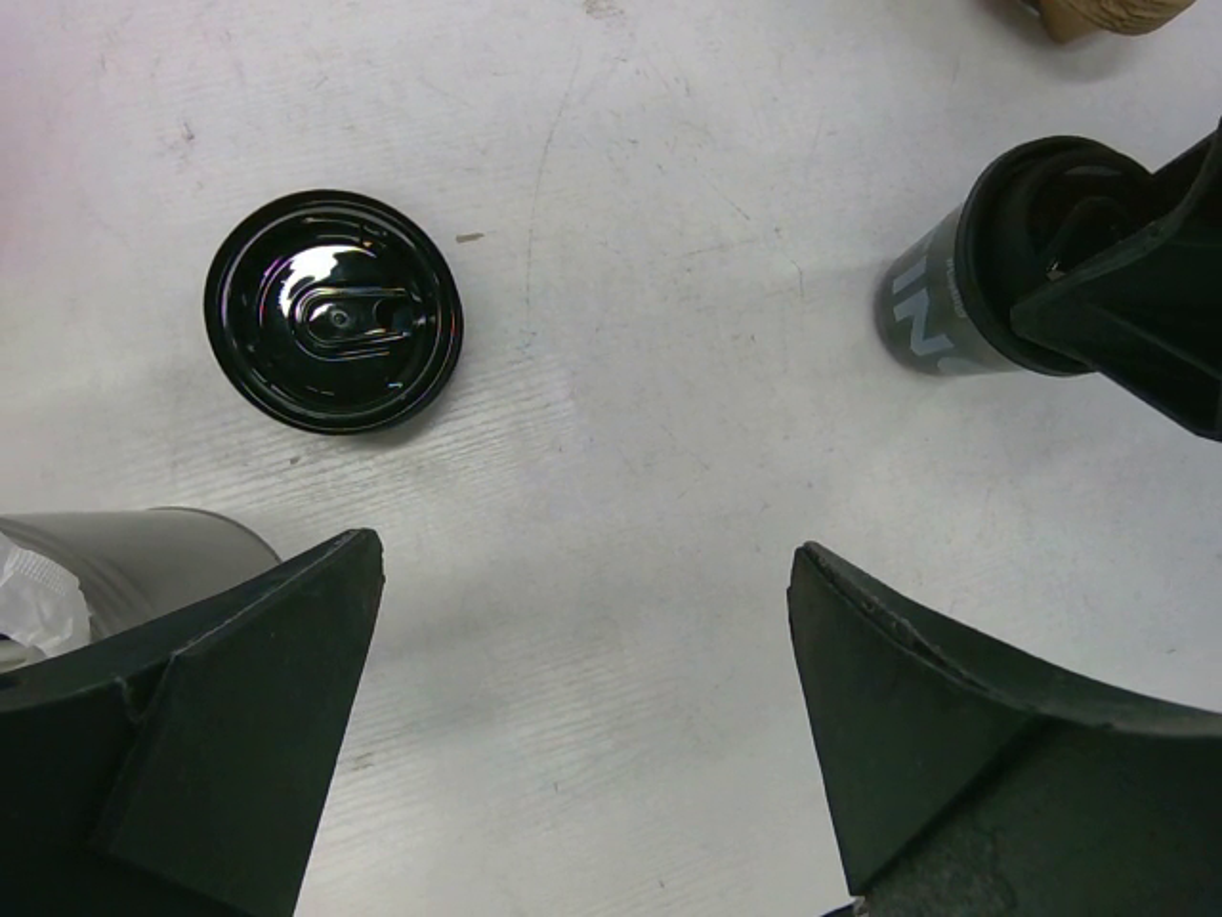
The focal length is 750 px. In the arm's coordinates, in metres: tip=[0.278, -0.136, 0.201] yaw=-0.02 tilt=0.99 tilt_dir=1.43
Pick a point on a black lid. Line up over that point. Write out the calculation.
Black lid: at (333, 310)
Where the gripper would land: (524, 542)
Error right in the picture ≈ -0.077 m
Error up in the picture ≈ 0.086 m
Picture right, in the arm's axes = (cos(yaw), sin(yaw)) = (cos(-0.02), sin(-0.02)) = (1.000, -0.020)
Picture up, in the arm's axes = (-sin(yaw), cos(yaw)) = (0.020, 1.000)
Move = error right * picture right + error up * picture up = -0.077 * (1.000, -0.020) + 0.086 * (0.020, 1.000) = (-0.075, 0.088) m
New position = tip + move = (0.278, -0.136) + (-0.075, 0.088) = (0.203, -0.048) m
Distance to move = sqrt((-0.075)^2 + 0.088^2) = 0.116 m
Lined up already (within 0.02 m)? 0.116 >= 0.02, so no
